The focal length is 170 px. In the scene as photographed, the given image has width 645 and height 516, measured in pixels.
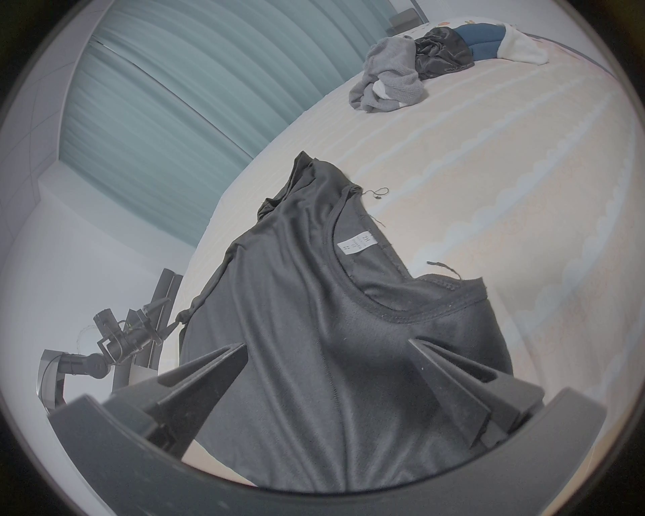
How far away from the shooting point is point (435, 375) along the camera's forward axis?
0.198 feet

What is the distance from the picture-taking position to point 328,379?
4.59 inches

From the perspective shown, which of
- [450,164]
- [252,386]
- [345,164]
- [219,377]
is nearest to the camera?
[219,377]

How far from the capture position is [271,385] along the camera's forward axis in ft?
0.471

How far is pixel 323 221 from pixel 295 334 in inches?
5.16

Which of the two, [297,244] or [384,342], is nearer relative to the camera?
[384,342]

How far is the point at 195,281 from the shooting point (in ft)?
1.792

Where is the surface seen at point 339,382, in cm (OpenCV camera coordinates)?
(1.3, 9.0, 11.1)

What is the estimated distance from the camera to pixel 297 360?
0.142m

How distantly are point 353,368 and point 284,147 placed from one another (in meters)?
0.742

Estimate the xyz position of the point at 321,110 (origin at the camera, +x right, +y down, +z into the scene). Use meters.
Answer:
(-0.002, -0.651, 0.619)

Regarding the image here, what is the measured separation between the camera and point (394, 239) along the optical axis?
144mm

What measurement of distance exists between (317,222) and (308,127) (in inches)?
21.75

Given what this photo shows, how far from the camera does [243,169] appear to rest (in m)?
1.422

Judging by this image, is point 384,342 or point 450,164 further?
point 450,164

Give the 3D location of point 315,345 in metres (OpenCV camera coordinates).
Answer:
(-0.005, 0.073, 0.138)

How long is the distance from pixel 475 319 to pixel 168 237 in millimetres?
2856

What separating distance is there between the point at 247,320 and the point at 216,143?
1656mm

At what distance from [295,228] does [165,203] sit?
2.281 metres

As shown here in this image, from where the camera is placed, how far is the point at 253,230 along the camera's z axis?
1.087ft

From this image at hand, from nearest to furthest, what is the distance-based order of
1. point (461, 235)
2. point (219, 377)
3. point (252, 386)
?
point (219, 377), point (461, 235), point (252, 386)

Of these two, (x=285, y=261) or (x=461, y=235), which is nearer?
(x=461, y=235)

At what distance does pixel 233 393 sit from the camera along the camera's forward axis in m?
0.172
